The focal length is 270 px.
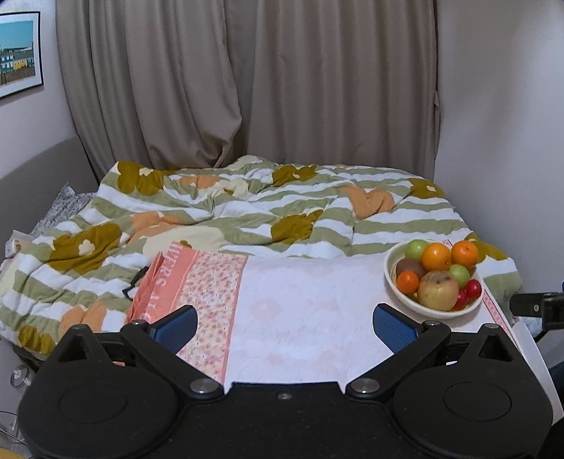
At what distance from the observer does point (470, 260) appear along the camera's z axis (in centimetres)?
41.6

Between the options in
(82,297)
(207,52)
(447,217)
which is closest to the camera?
(82,297)

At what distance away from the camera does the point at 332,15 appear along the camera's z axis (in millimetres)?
1069

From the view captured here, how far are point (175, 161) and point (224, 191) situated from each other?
0.505 meters

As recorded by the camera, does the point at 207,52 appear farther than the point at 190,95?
No

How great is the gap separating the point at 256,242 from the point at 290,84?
944 millimetres

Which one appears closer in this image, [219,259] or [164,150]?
[219,259]

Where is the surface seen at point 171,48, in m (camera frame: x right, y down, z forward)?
(-0.575, -0.957, 1.118)

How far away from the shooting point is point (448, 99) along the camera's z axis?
1.116 meters

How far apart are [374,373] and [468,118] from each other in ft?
4.532

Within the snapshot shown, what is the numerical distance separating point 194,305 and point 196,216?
645 millimetres

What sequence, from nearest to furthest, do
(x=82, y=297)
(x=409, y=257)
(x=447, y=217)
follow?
(x=409, y=257)
(x=82, y=297)
(x=447, y=217)

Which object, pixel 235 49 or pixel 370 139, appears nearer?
pixel 235 49

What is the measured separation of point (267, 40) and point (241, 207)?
90.0 cm

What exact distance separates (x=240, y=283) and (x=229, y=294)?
0.106 ft

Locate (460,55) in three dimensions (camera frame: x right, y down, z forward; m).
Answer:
(0.854, -0.861, 0.908)

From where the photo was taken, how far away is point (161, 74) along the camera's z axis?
117.4 cm

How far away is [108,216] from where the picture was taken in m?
1.019

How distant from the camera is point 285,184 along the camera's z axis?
1268 mm

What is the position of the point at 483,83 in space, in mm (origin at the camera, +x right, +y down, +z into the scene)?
(865, -652, 814)

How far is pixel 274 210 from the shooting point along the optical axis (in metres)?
1.063

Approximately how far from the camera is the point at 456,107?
1.066 m

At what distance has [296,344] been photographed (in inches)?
14.79
